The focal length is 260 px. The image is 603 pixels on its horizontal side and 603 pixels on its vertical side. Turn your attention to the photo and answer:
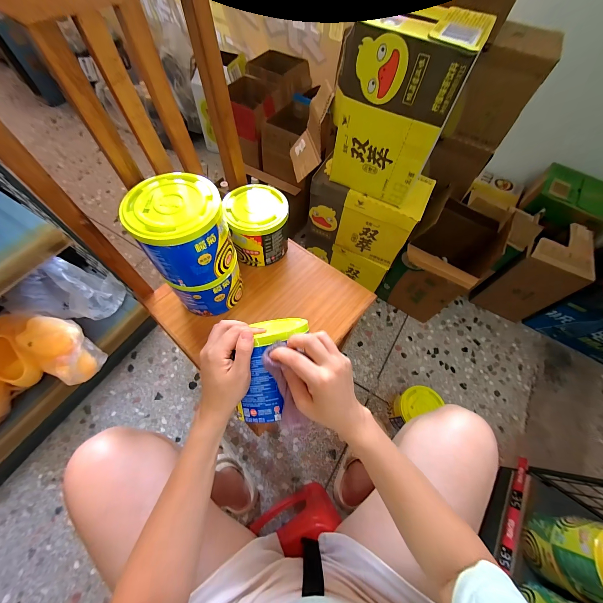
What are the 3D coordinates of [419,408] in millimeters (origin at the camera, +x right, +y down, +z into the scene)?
(342, 311, 760)

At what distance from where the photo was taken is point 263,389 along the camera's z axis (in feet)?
1.12

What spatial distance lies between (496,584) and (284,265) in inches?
22.06

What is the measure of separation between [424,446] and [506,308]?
0.86m

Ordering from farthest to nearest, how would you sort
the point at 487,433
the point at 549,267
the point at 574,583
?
the point at 549,267
the point at 574,583
the point at 487,433

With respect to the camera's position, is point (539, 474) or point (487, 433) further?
point (539, 474)

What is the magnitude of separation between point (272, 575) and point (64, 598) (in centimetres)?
61.4

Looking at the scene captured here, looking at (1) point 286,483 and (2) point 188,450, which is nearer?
(2) point 188,450

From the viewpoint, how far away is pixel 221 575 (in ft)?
1.33

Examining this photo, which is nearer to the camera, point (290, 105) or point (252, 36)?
point (290, 105)

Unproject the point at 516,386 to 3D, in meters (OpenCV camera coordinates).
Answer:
(0.773, 0.305, 0.939)

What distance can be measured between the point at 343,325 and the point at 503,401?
2.570ft

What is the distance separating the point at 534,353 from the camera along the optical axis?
1.00 m

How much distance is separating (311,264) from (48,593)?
3.290 ft

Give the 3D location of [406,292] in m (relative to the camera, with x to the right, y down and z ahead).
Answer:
(0.382, -0.034, 0.950)

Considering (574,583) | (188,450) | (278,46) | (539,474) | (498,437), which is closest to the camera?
(188,450)

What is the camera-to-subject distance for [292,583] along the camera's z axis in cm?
38.9

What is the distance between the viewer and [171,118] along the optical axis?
397 mm

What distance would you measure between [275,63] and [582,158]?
125.3cm

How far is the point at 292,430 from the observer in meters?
0.82

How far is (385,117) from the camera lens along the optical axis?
54.4 cm

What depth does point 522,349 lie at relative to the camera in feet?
3.28

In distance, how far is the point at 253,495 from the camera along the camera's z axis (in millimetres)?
716
